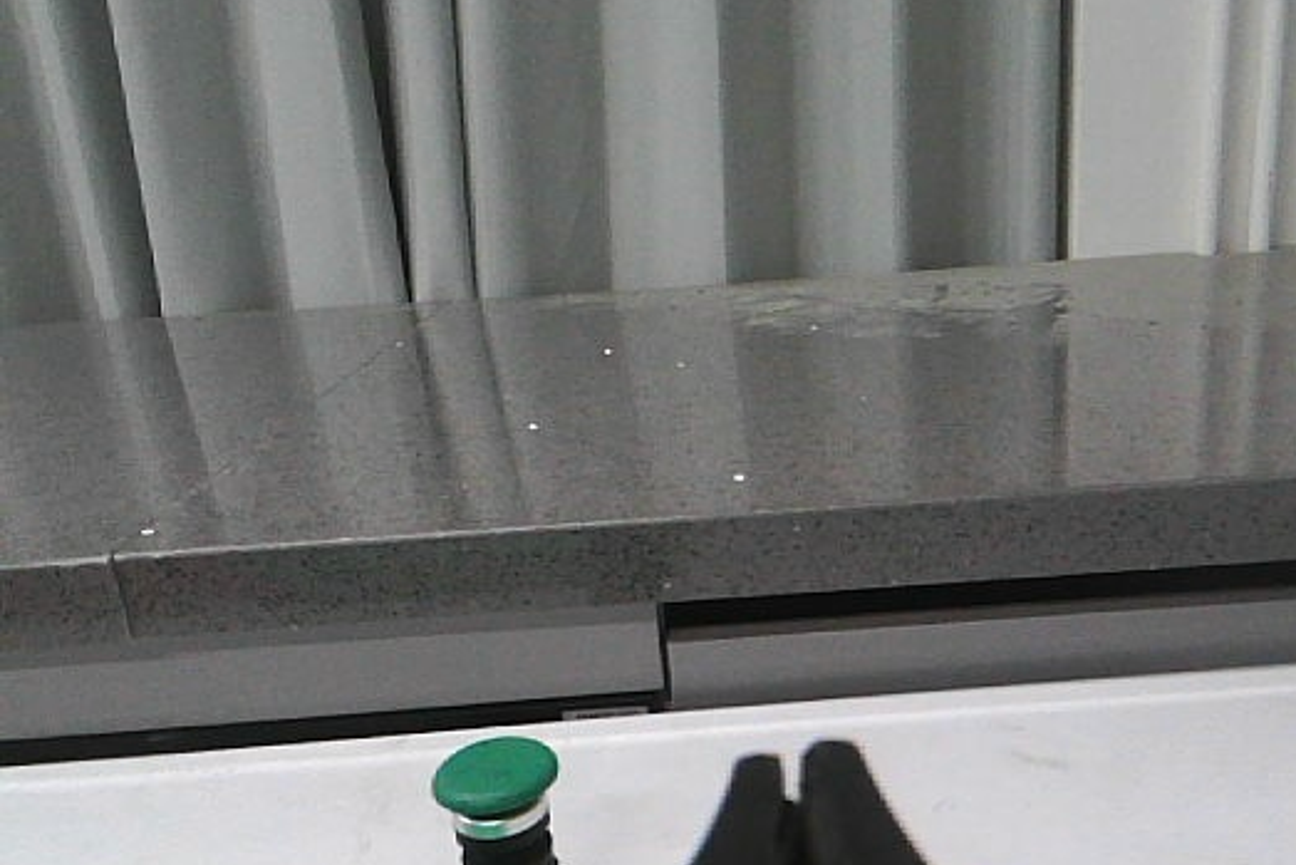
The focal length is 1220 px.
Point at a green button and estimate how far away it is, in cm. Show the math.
Pixel: (491, 777)
Opposite edges: (432, 790), (556, 765)
Span in the image = √((556 − 432)² + (790 − 765)²) = 126 px
Real span ≈ 3.8 cm
Depth = focal length × real span ÷ span in the image = 1220 × 3.8 ÷ 126 = 36.8 cm
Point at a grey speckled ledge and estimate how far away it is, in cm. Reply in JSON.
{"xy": [239, 474], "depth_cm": 62.8}
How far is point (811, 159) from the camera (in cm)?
113.2
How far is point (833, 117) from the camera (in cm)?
111.0
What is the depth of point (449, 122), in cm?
105.3
